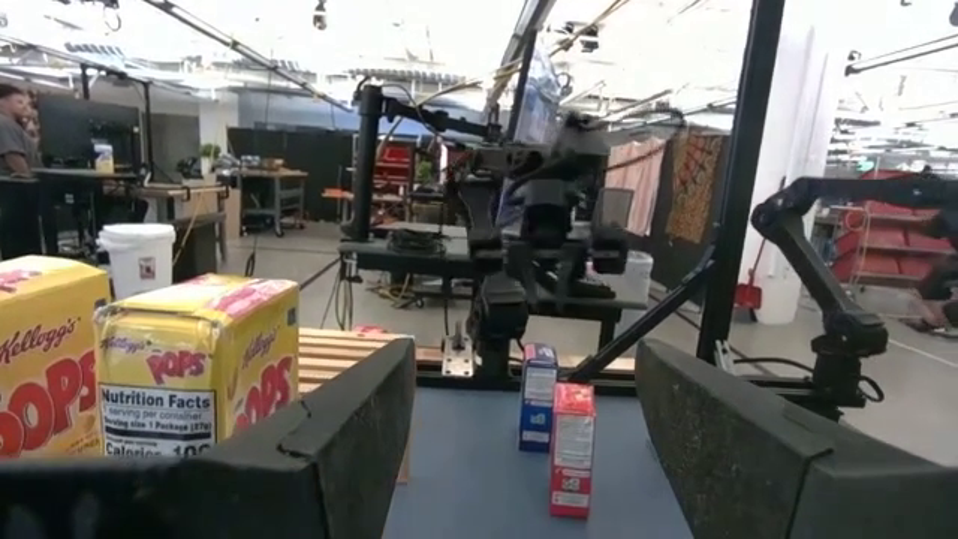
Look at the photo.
Break down the path from the hand to the red box seen at <574, 412> into its three gripper-frame parts. Reply in plain English. About 7.8 cm right, 23.4 cm down and 30.4 cm forward.
How far apart sideways are the gripper tips and the yellow cereal box seen at <198, 339>, and in what direction? Reply in plain English. From here, 9.7 cm left.
Estimate the distance from the camera to the yellow cereal box seen at <198, 339>. Reply in plain English. The yellow cereal box seen at <198, 339> sits about 14.7 cm away.
